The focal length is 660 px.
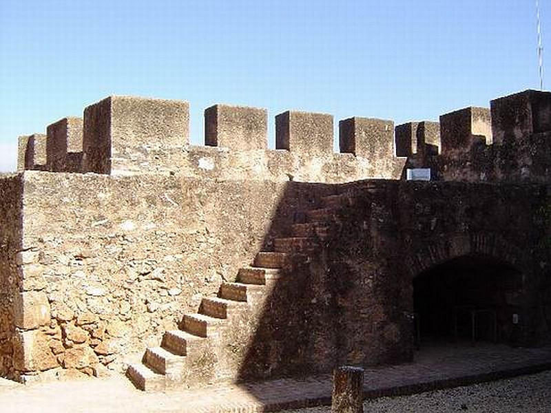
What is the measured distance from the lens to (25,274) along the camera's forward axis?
779 cm

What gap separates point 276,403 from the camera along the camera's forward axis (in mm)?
7141

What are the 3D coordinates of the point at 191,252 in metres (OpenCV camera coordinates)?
(-1.14, 0.62, 8.92)

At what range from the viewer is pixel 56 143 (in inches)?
481

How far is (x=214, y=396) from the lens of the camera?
24.3 ft

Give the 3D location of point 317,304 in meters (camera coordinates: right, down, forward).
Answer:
(0.55, 1.28, 8.64)

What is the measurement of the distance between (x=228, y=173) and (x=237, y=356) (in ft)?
14.4

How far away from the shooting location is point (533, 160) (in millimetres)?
11484

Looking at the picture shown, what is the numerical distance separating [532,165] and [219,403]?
726 cm

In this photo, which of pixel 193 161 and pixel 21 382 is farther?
pixel 193 161

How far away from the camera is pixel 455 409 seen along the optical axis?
7.36m

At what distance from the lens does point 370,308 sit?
8.91m

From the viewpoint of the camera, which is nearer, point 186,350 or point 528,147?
point 186,350

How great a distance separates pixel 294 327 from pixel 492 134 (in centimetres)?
633

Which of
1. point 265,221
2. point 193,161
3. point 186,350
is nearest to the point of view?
point 186,350

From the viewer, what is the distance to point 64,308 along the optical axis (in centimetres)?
799

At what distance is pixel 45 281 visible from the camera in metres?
7.91

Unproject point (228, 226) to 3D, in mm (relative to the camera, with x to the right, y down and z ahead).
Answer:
(-657, 283, 9195)

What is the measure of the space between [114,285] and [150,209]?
3.54 feet

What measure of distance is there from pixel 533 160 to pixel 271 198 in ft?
16.3

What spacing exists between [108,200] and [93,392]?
2366 millimetres

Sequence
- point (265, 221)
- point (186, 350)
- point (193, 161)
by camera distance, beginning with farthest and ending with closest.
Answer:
1. point (193, 161)
2. point (265, 221)
3. point (186, 350)

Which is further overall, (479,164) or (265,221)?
(479,164)
